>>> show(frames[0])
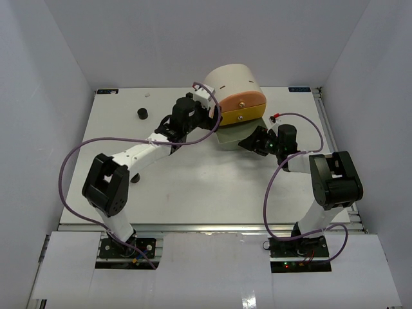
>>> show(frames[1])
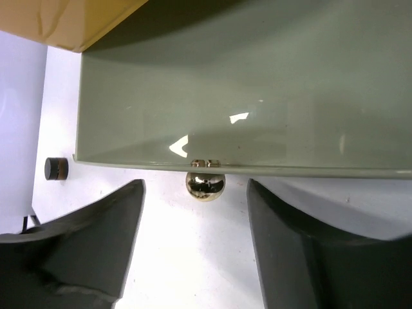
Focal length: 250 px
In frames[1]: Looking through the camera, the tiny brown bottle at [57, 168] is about 490 millimeters away.
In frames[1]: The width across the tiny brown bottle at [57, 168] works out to 45 millimeters.
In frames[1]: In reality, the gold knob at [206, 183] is 22 millimeters wide.
